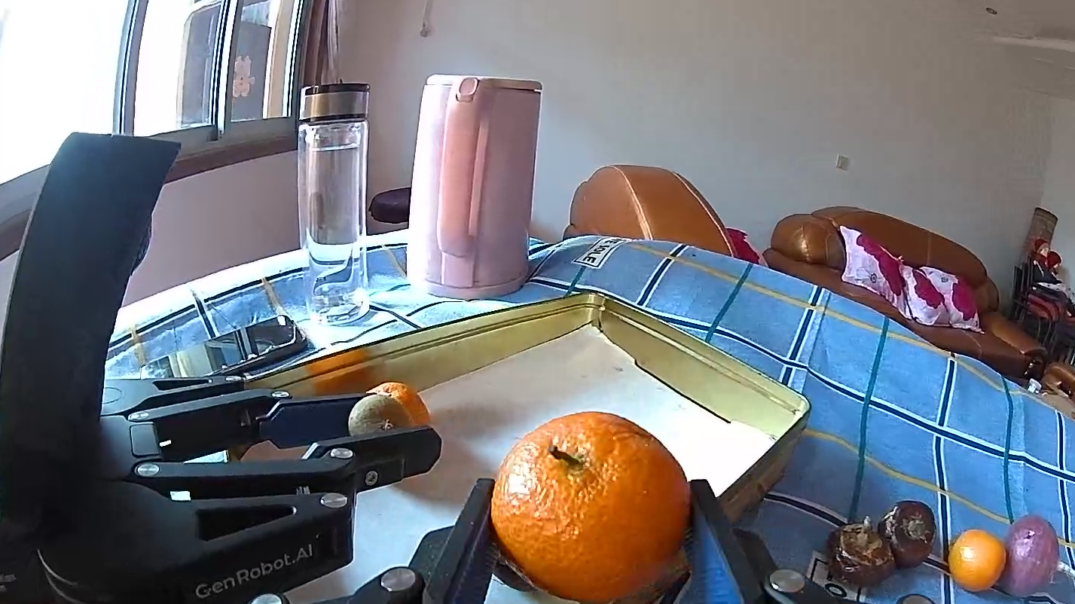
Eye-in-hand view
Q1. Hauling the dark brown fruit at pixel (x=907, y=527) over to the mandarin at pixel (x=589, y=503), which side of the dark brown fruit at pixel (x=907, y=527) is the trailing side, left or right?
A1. Right

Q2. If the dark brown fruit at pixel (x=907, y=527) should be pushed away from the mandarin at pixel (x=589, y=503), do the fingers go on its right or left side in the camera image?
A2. Left

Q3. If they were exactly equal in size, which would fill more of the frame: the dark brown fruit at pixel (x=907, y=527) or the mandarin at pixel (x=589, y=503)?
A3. The mandarin

